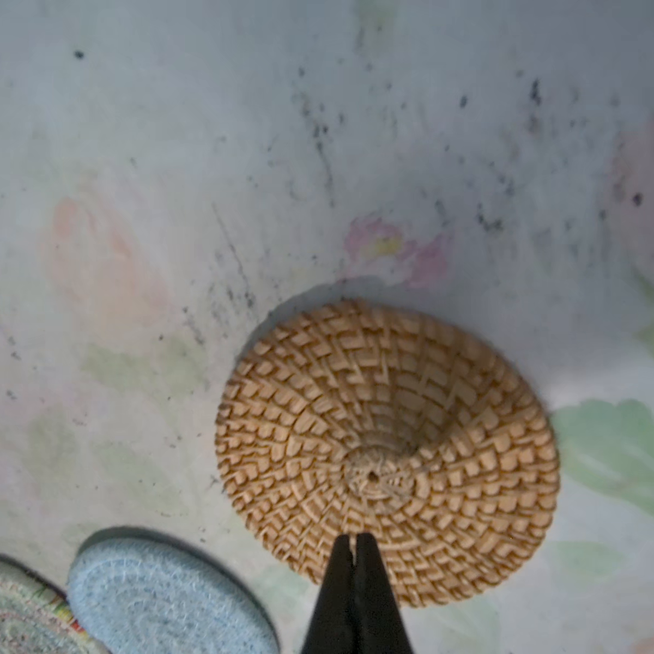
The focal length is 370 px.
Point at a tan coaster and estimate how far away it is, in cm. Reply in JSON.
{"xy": [383, 430], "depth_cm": 10.8}
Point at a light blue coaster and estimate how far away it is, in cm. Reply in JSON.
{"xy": [151, 598], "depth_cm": 17.1}
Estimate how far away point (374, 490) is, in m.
0.117
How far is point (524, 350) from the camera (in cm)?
9.7
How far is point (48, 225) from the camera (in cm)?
11.5
